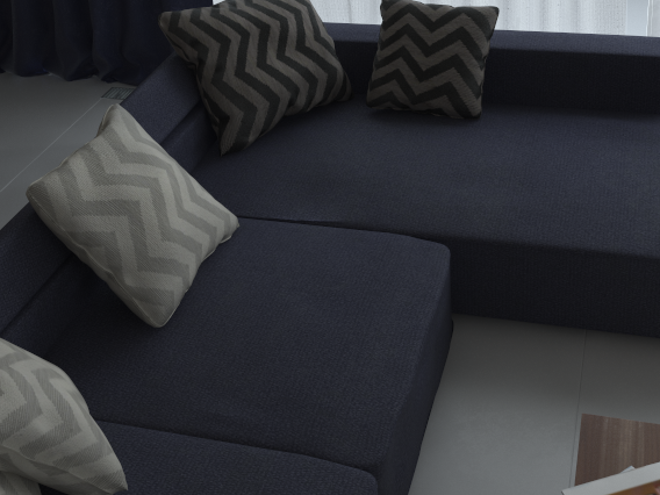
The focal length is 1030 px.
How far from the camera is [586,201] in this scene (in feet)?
9.54

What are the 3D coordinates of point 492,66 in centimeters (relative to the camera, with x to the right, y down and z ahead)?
(55, -61, 344)

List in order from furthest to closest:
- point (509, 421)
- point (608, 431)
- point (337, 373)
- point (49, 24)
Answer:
1. point (49, 24)
2. point (509, 421)
3. point (337, 373)
4. point (608, 431)

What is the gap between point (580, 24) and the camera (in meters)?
3.91

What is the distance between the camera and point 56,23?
4.50 meters

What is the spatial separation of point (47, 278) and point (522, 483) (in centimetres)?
124

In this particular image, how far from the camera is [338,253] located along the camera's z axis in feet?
9.19

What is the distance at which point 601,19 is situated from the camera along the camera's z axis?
3.91 m

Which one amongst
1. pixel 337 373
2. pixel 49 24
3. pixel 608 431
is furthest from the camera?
pixel 49 24

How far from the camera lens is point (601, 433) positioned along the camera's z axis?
7.08 ft

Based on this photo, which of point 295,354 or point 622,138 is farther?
point 622,138

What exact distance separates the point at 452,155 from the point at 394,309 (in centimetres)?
72

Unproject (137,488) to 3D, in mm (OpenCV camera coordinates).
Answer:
(-387, 477, 2175)

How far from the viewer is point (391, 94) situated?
338 cm

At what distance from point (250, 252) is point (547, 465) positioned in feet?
3.04

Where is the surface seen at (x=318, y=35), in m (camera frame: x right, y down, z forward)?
(-0.04, -0.71, 3.41)

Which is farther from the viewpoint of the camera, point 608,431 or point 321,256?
point 321,256

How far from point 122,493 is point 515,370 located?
1.15 meters

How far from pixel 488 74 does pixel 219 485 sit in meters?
1.83

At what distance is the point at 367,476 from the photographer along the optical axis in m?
2.18

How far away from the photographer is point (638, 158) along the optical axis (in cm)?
308

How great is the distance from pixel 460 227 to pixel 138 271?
2.95ft

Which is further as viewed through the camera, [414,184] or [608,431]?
[414,184]
